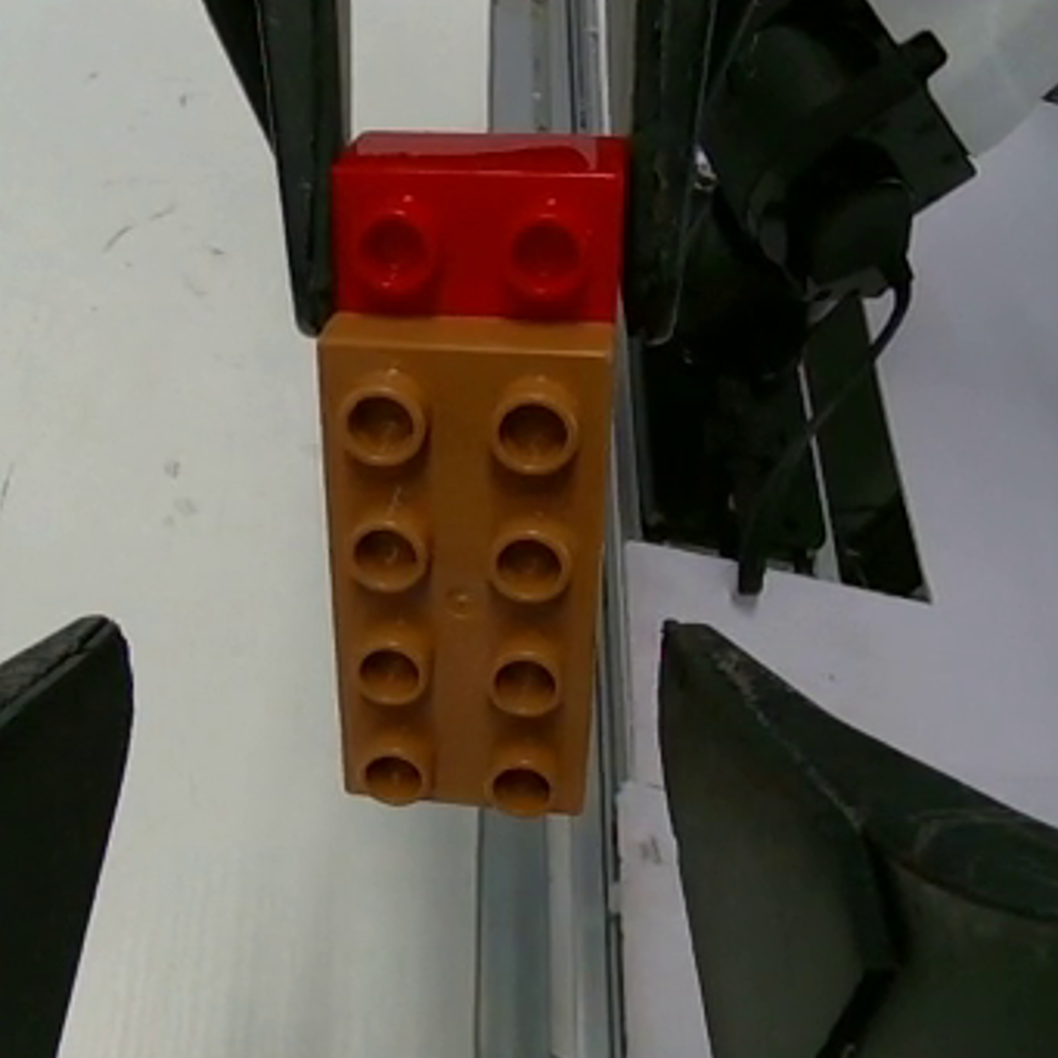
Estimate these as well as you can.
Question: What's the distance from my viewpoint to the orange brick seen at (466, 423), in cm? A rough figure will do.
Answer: 13 centimeters or so.

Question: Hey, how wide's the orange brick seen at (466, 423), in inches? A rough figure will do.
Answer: Somewhere near 1 inch.

